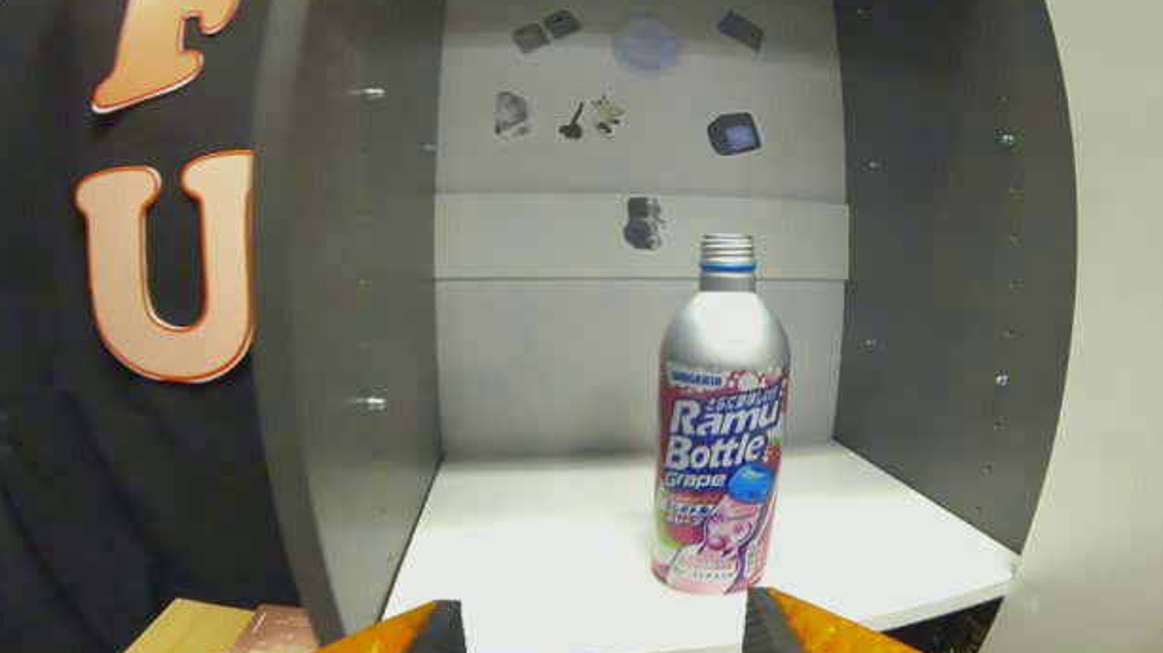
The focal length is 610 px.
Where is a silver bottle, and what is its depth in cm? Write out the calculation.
Position in the image: (723, 439)
Edge pixels: (658, 411), (787, 417)
Span in pixels = √((787 - 658)² + (417 - 411)²) = 129 px
Actual span ≈ 5.9 cm
Depth = focal length × actual span / span in pixels = 610 × 5.9 / 129 = 27.9 cm
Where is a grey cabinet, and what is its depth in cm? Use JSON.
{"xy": [344, 268], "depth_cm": 23.9}
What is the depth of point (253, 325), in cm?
17.7
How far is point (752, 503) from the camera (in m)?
0.265
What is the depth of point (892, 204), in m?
0.428
